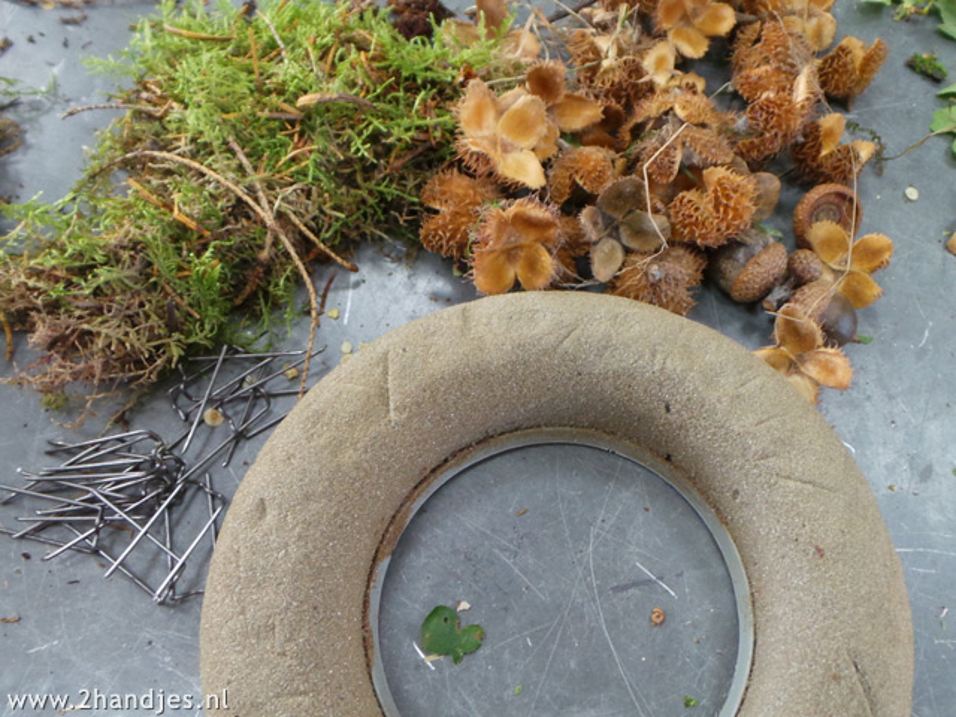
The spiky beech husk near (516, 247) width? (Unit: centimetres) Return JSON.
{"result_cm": 3.6}
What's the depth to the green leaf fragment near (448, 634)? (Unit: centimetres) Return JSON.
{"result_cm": 31.7}
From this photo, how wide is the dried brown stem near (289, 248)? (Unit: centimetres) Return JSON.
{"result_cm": 0.2}
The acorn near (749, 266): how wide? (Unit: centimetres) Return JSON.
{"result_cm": 2.2}
